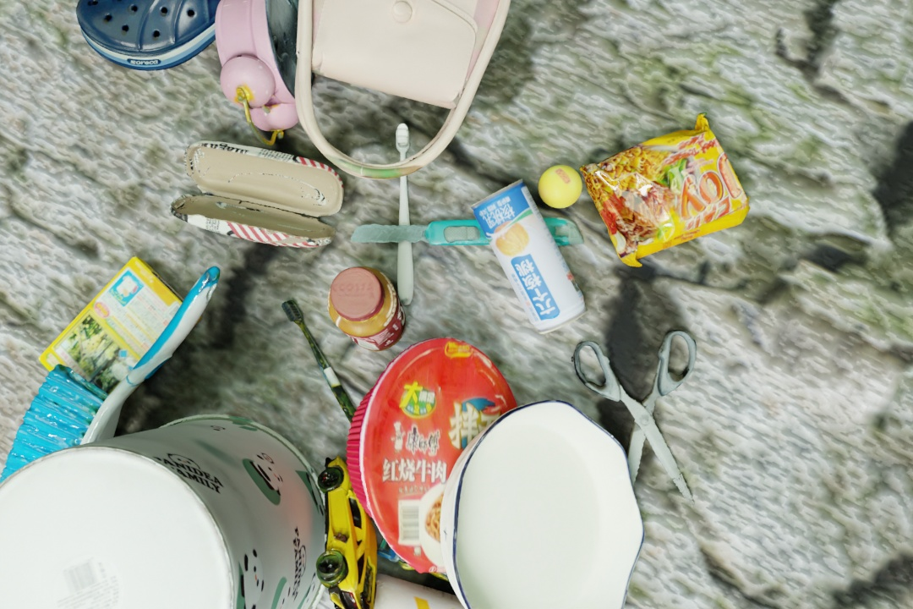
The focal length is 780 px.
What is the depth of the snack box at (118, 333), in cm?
76.0
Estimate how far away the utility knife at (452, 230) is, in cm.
74.1
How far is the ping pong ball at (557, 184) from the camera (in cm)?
73.1
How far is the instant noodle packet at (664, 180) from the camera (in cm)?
71.9
